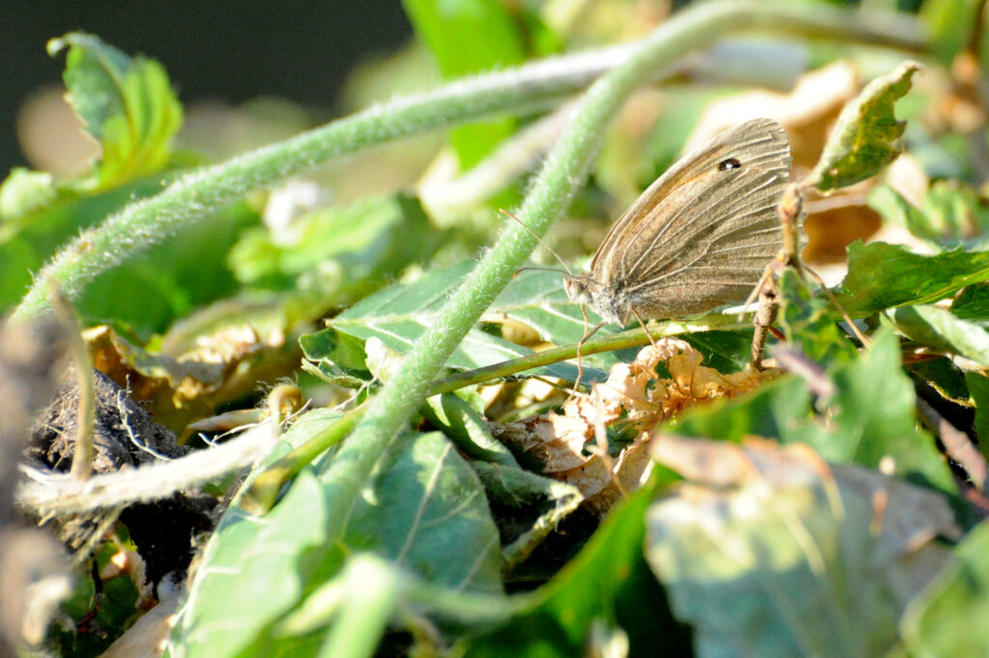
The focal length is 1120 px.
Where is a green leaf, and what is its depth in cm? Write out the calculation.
Location: (419, 315)
Endpoints: (332, 319), (600, 374)
Size in the image = sqrt((600 - 332)**2 + (374 - 319)**2) = 274 px
Real size ~ 2.9 cm
Depth = focal length * real size / size in the image = 1120 * 2.9 / 274 = 11.9 cm
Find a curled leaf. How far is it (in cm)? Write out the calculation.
Location: (864, 133)
Endpoints: (825, 192), (913, 62)
Size in the image = sqrt((913 - 825)**2 + (192 - 62)**2) = 157 px
Real size ~ 1.6 cm
Depth = focal length * real size / size in the image = 1120 * 1.6 / 157 = 11.4 cm
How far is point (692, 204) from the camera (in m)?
0.12
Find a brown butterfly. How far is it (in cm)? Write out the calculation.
Location: (694, 232)
Endpoints: (602, 317), (789, 145)
Size in the image = sqrt((789 - 602)**2 + (317 - 145)**2) = 254 px
Real size ~ 2.8 cm
Depth = focal length * real size / size in the image = 1120 * 2.8 / 254 = 12.3 cm
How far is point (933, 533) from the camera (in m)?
0.08
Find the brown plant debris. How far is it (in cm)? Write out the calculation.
Location: (625, 414)
Endpoints: (542, 465), (770, 370)
Size in the image = sqrt((770 - 542)**2 + (465 - 370)**2) = 247 px
Real size ~ 2.2 cm
Depth = focal length * real size / size in the image = 1120 * 2.2 / 247 = 10.0 cm
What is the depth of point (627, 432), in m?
0.10
